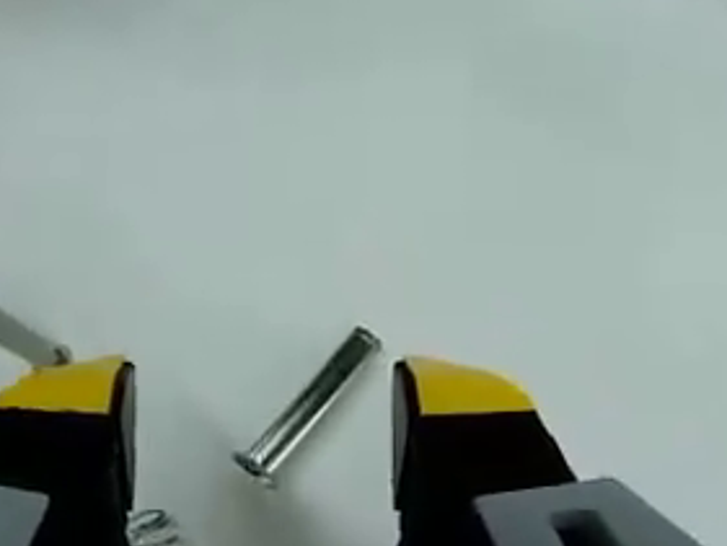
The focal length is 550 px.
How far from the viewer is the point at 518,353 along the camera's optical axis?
18.2 cm

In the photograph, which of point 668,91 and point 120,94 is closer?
point 668,91

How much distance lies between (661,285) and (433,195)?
0.098m

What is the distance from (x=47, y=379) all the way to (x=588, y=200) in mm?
193

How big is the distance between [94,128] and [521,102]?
211mm

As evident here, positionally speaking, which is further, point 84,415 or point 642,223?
point 642,223

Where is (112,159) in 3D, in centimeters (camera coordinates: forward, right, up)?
(23.9, -12.0, 5.2)

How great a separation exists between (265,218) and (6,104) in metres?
0.196

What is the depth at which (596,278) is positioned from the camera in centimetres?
19.1

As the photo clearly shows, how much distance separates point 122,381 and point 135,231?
5.39 inches

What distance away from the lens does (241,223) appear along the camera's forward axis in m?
0.216

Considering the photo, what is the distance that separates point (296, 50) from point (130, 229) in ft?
0.411

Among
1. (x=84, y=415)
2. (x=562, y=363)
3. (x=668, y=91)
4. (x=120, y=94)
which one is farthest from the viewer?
(x=120, y=94)

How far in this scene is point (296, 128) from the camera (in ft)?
0.779

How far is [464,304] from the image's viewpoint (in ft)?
0.631

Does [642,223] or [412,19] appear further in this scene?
[412,19]

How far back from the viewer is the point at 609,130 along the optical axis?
221mm

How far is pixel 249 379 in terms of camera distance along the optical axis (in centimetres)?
18.6

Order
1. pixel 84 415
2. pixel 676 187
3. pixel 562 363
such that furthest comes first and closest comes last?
pixel 676 187
pixel 562 363
pixel 84 415

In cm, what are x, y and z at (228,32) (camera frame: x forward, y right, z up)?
(27.7, -7.3, 13.3)

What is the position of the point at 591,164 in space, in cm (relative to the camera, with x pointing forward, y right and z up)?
(21.4, 9.6, 3.9)

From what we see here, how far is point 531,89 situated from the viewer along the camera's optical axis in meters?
0.236

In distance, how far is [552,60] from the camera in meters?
0.243
